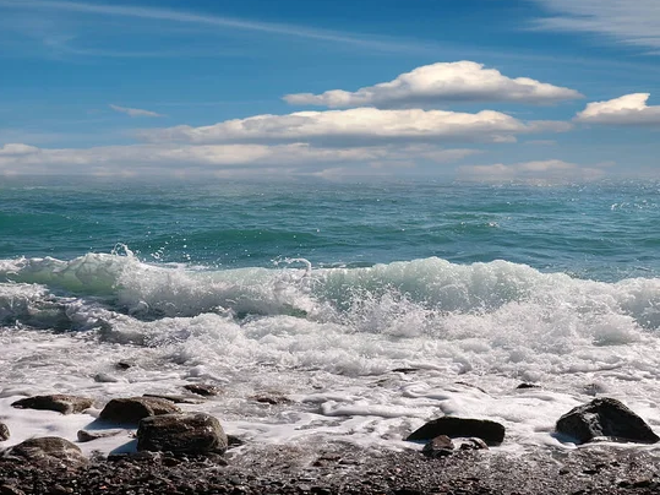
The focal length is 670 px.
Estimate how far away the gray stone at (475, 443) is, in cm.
675.8
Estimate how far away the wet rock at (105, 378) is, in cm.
960.9
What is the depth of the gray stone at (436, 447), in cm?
662.1
